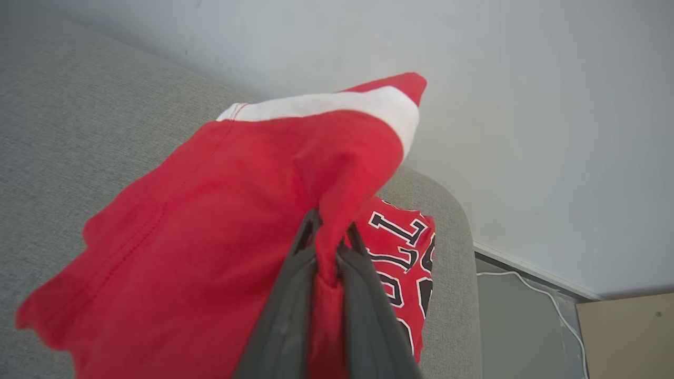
Query: Depth estimate for the point at (333, 21), please. Answer in meters.
Result: 0.340 metres.
Query: depth of the point at (601, 66)
Answer in meters.
Result: 0.305 metres.
Query: How far is the point at (333, 21) located from the point at (601, 66)? Answer in meters.
Result: 0.340 metres.
Query: In this picture, how far from the camera is the point at (603, 95)? Answer in meters.
Result: 0.329 metres.
Query: In the actual world, the point at (536, 73) is how far from the point at (512, 98)? Answer in meters.
Result: 0.043 metres.
Query: What is the Euclidean distance between the point at (603, 95) and the point at (597, 61)? Answer in meters.
Result: 0.054 metres.
